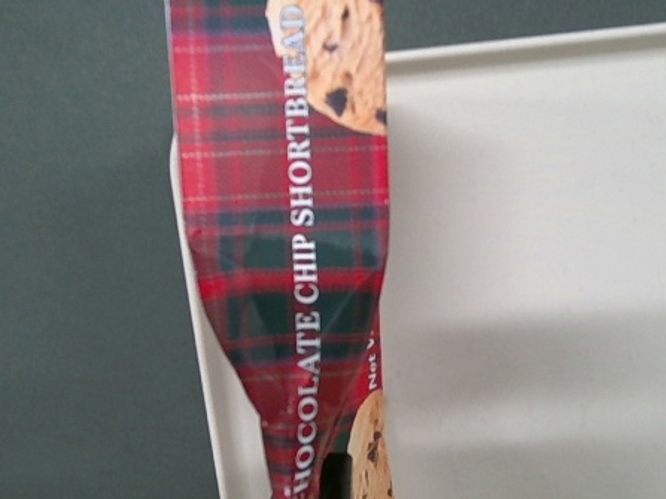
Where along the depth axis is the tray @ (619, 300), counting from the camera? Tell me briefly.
That's 213 mm.
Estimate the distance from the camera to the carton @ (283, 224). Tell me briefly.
The camera is 98 mm from the carton @ (283, 224).
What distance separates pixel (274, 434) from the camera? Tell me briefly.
It's 101 mm away.
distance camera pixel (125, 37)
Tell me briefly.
Estimated at 218 mm.
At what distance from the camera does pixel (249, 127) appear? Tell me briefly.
Maybe 97 mm.
